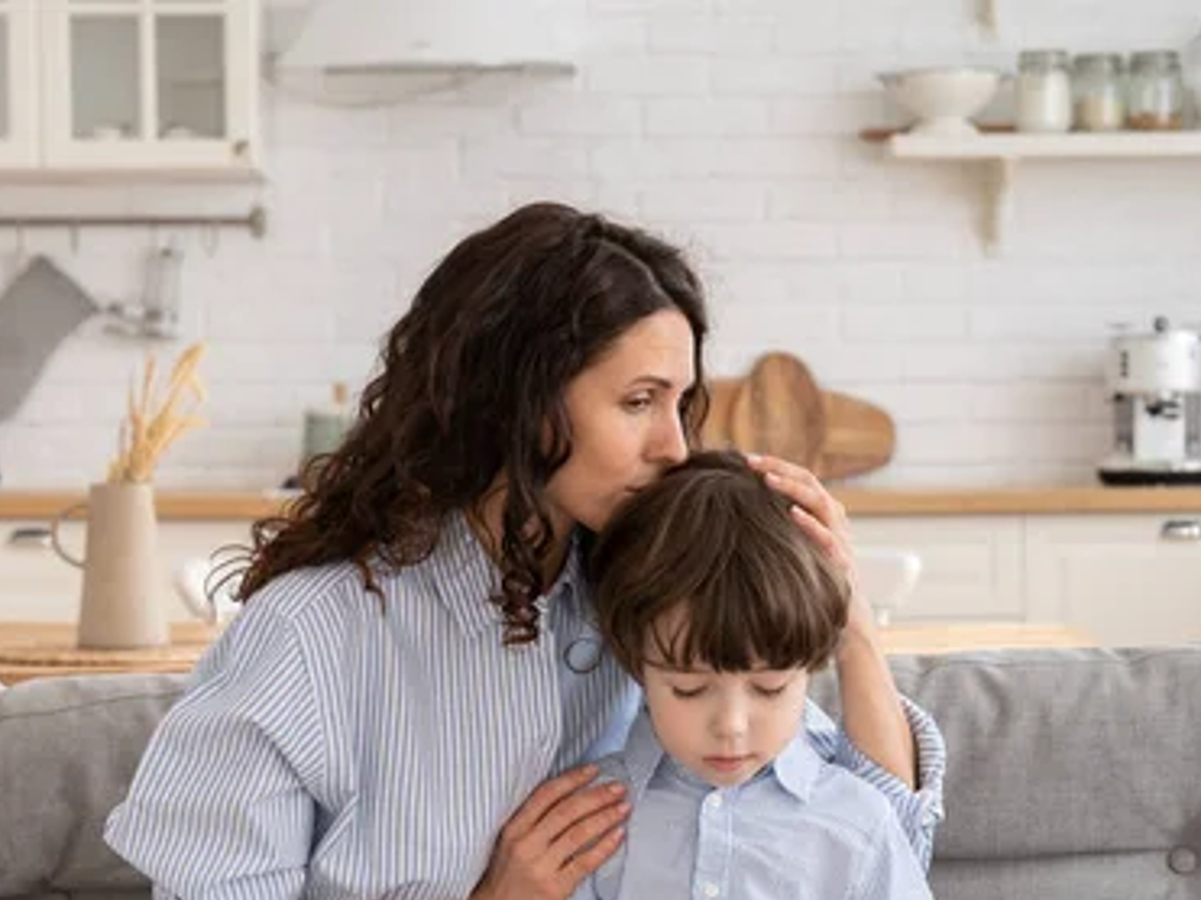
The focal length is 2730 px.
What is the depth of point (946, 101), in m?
5.812
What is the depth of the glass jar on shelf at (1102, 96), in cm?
584.0
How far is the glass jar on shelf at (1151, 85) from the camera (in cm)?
582.0
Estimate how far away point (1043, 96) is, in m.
5.812
